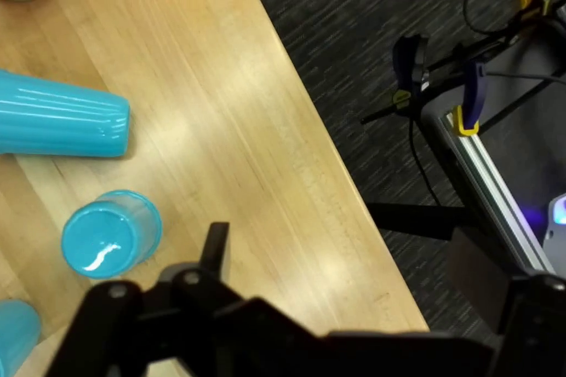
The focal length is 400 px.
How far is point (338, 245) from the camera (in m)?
0.45
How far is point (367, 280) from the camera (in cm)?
45.7
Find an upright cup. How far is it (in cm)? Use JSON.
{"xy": [0, 342], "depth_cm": 27.8}
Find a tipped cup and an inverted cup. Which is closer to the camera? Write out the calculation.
Tipped cup: at (49, 112), depth ≈ 33.3 cm
Inverted cup: at (109, 235), depth ≈ 28.8 cm
Comparison: 28.8 < 33.3
Answer: inverted cup
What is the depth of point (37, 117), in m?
0.33
